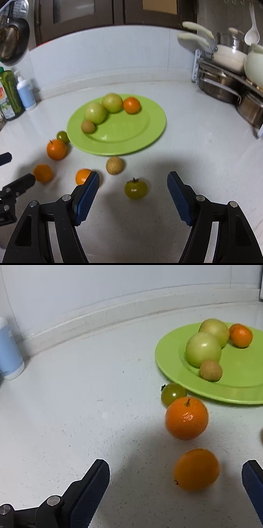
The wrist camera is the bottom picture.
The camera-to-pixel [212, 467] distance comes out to 125 millimeters.
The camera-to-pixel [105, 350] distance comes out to 344 millimeters.
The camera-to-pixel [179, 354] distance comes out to 268 millimeters.
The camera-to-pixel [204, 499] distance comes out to 129 millimeters.
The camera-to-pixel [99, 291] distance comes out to 395 millimeters.
